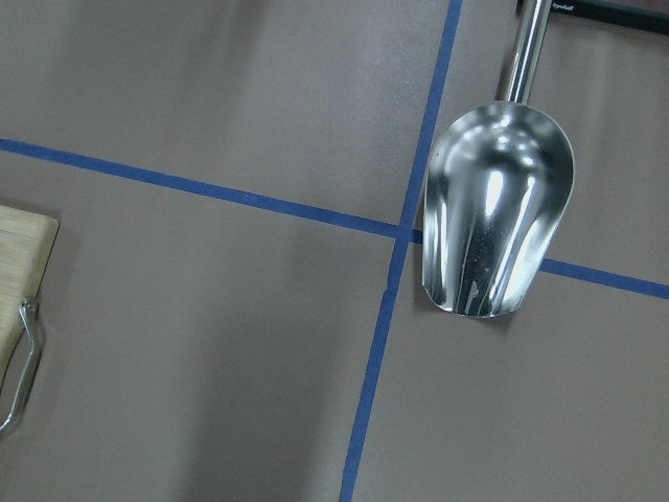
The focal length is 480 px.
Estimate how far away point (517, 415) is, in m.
0.336
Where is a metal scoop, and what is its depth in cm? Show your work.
Location: (500, 167)
Endpoints: (433, 150), (572, 165)
Size in the image = √((572 - 433)² + (165 - 150)²) = 140 px
Physical size ≈ 9.0 cm
Depth = focal length × physical size / size in the image = 480 × 9.0 / 140 = 30.9 cm
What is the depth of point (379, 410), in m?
0.341
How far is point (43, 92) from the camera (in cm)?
38.5
